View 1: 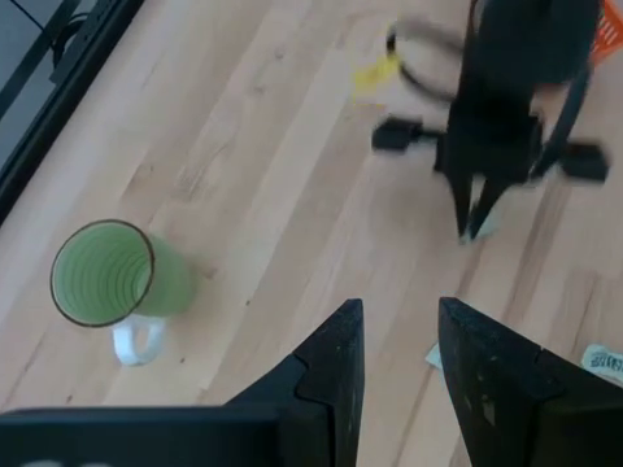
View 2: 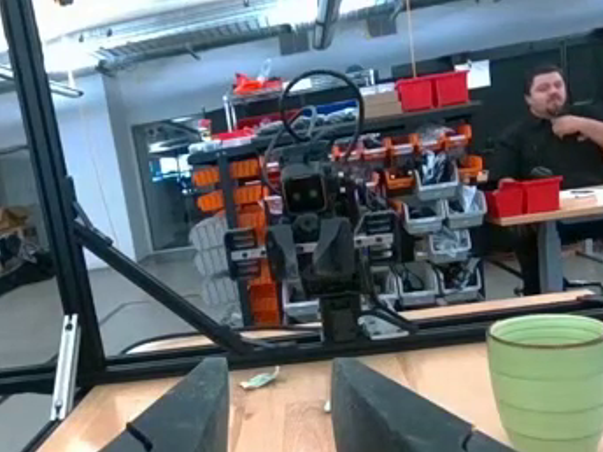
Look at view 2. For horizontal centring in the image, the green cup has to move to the left.
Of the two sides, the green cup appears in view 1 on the left.
